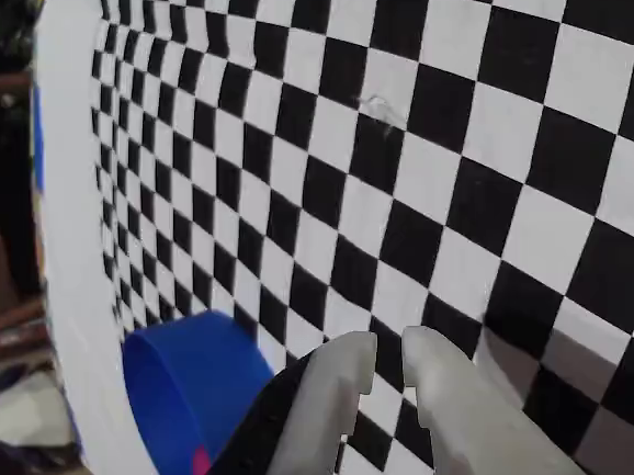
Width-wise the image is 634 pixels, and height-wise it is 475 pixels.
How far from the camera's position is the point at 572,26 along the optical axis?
11.6cm

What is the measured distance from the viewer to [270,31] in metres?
0.20

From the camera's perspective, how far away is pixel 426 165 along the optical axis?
0.523 ft

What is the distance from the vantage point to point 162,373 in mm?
309

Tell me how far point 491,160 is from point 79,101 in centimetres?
35.2

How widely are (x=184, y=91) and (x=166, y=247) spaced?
8.9 centimetres

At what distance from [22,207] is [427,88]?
36.14 inches

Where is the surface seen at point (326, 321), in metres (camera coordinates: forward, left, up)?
(0.209, -0.003, -0.029)

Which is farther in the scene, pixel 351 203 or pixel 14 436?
pixel 14 436

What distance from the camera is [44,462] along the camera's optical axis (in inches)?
50.12

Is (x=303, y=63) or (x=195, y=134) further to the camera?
(x=195, y=134)

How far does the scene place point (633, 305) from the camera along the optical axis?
117 mm

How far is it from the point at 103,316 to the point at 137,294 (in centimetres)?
10.5

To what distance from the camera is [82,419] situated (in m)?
0.65

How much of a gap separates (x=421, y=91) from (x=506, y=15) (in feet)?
0.11

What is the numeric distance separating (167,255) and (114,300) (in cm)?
12.7

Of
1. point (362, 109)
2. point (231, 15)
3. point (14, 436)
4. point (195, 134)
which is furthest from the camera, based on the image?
point (14, 436)

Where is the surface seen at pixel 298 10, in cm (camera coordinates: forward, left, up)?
(18.9, 0.7, 7.6)

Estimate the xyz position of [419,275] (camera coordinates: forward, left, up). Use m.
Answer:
(0.169, -0.029, -0.011)

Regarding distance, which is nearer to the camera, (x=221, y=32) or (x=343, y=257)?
(x=343, y=257)

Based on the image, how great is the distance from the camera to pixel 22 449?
4.012 feet

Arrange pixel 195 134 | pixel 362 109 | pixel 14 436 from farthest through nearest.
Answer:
pixel 14 436 > pixel 195 134 > pixel 362 109

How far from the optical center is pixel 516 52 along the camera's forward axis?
129 millimetres
